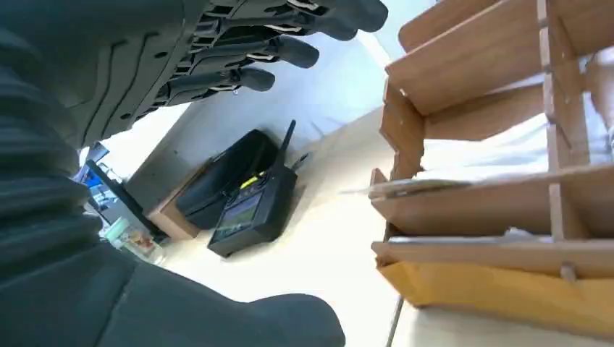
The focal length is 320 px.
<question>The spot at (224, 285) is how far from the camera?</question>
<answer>The distance from the camera to the spot at (224, 285) is 45.5 cm.</answer>
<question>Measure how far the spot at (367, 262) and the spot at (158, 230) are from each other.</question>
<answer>The distance separating the spot at (367, 262) and the spot at (158, 230) is roughly 74.0 cm.</answer>
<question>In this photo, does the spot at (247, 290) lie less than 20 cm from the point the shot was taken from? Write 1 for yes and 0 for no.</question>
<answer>0</answer>
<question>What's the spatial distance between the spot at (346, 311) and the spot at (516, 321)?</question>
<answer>The 3D distance between the spot at (346, 311) and the spot at (516, 321) comes to 12.5 cm.</answer>
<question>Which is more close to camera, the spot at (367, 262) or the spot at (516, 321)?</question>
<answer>Of the spot at (516, 321) and the spot at (367, 262), the one nearer the lens is the spot at (516, 321).</answer>
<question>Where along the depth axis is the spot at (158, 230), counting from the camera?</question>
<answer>From the lens, the spot at (158, 230) is about 86.1 cm away.</answer>
